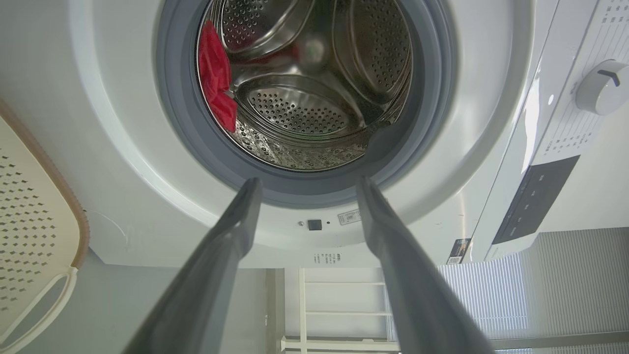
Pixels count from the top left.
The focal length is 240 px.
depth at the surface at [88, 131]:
30.5 centimetres
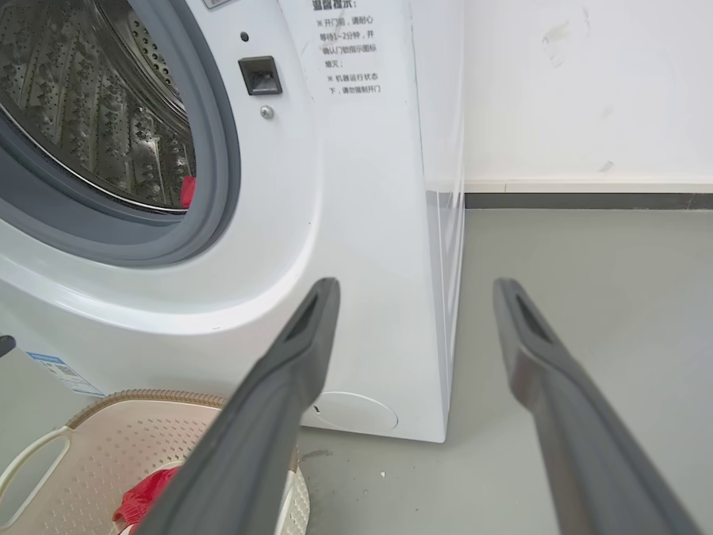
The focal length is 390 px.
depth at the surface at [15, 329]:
55.9 centimetres
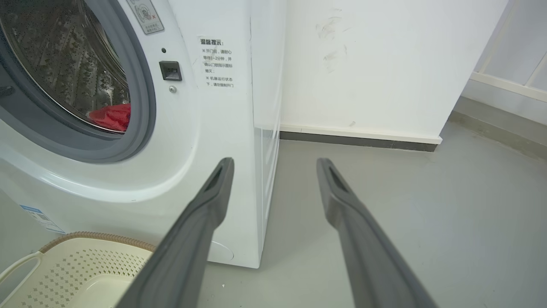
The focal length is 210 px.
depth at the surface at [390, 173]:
80.9 centimetres
